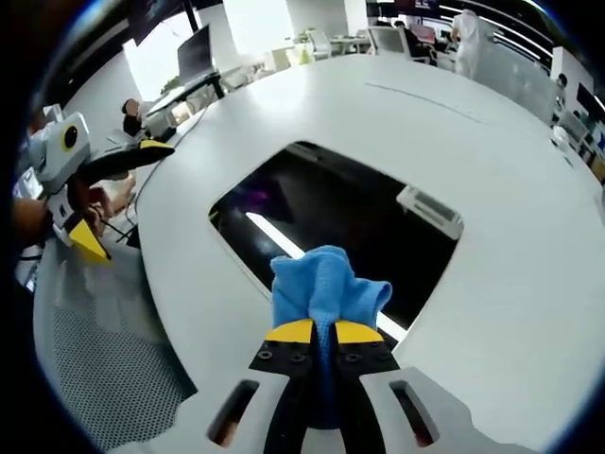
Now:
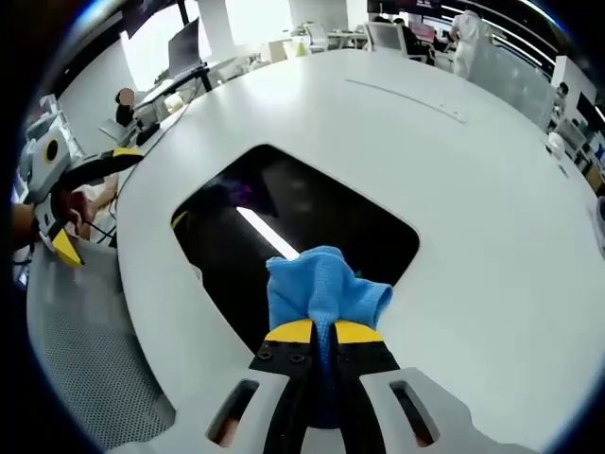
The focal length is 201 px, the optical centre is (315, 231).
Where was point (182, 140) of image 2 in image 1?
[202, 143]
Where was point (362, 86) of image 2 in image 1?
[376, 89]
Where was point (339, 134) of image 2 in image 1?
[365, 134]
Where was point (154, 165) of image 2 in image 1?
[173, 168]
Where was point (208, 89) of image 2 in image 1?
[220, 96]
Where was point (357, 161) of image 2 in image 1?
[387, 158]
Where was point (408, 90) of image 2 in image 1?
[420, 91]
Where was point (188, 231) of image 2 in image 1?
[222, 228]
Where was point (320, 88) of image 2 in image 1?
[337, 91]
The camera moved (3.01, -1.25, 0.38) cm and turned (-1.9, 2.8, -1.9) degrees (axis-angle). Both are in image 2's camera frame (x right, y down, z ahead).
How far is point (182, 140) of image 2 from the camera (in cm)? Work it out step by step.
Match in image 1: (202, 143)
Lens distortion: too large to triangulate
Estimated depth ≈ 31.1 cm
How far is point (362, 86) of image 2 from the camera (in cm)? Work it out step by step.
Match in image 1: (376, 89)
Lens distortion: too large to triangulate
Estimated depth ≈ 35.1 cm
